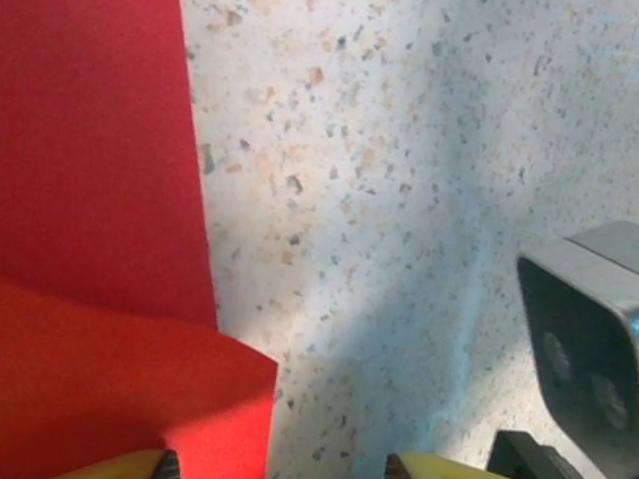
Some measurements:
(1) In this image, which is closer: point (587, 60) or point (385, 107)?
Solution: point (385, 107)
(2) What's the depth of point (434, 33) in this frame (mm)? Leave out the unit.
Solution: 138
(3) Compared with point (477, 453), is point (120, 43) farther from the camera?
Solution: no
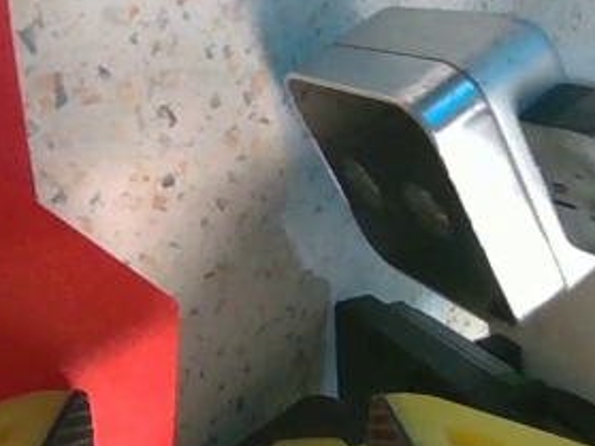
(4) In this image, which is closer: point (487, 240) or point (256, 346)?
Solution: point (487, 240)
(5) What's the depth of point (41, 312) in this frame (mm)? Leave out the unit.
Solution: 94
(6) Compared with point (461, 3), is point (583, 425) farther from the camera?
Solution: no
